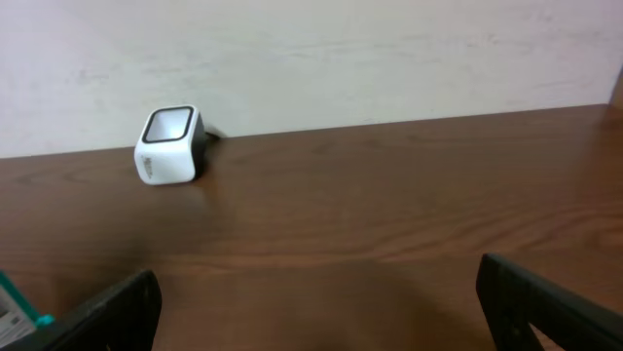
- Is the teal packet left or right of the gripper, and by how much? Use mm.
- left 174 mm
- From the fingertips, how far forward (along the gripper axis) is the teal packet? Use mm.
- roughly 64 mm
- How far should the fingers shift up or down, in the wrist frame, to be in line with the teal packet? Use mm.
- down 89 mm
